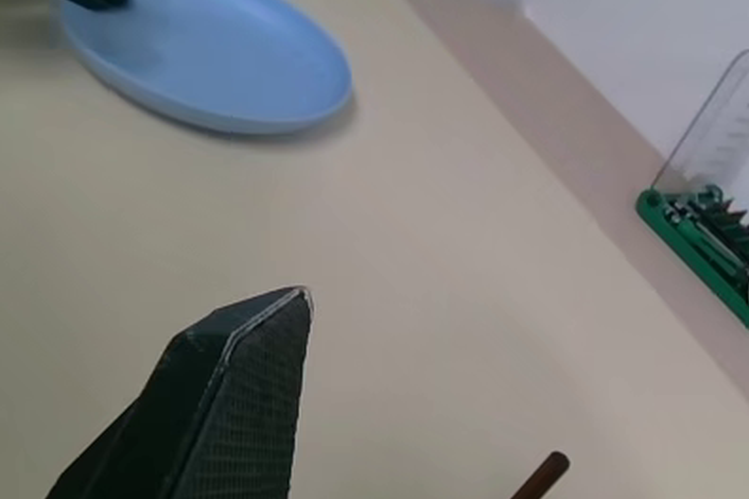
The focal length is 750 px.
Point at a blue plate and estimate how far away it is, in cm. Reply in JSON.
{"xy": [214, 29], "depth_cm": 51.3}
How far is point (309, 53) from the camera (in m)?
0.541
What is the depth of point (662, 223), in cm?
60.6
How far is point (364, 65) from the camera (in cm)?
58.7
